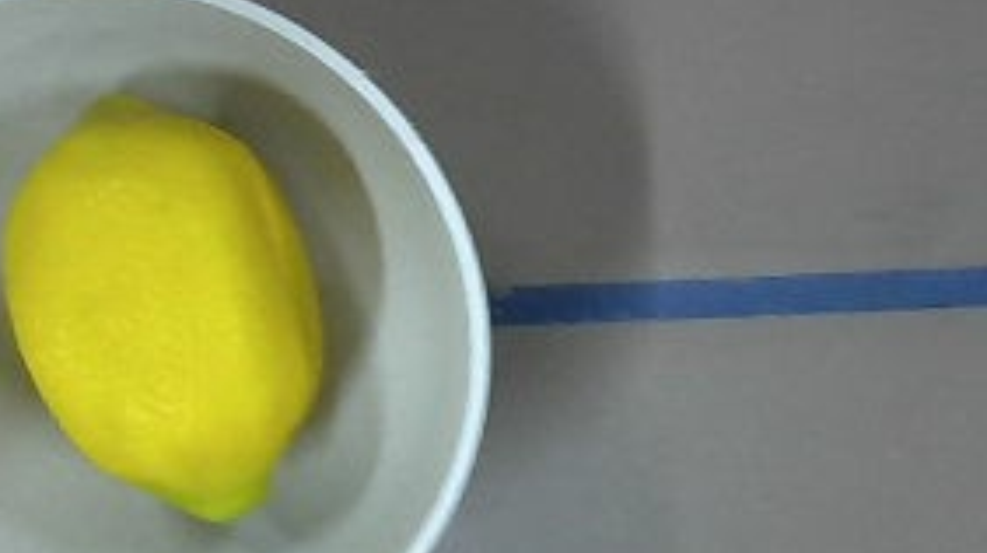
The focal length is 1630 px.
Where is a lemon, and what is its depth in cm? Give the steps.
Position in the image: (162, 309)
Opposite edges: (7, 222), (320, 378)
Size in pixels = √((320 − 7)² + (378 − 222)²) = 350 px
Real size ≈ 7.3 cm
Depth = focal length × real size / size in pixels = 1630 × 7.3 / 350 = 34.0 cm
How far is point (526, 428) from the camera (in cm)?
40.2
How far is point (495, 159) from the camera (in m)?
0.39
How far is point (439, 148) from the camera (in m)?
0.39
